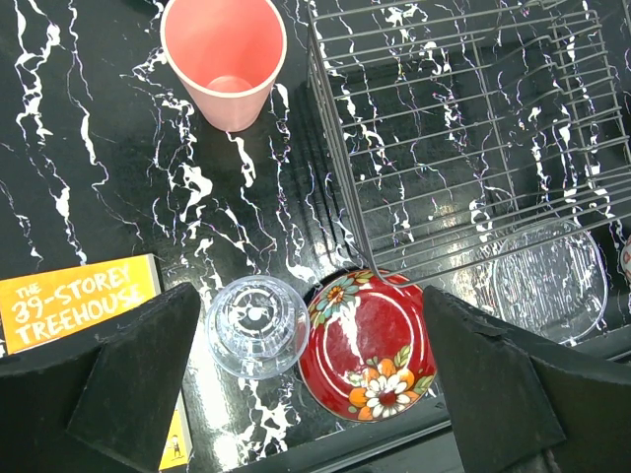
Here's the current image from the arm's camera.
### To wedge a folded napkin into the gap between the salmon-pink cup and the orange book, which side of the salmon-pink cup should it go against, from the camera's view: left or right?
Left.

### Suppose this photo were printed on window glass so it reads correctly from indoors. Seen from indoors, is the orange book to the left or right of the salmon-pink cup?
Left.

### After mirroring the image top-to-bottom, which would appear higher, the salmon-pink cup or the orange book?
The orange book.

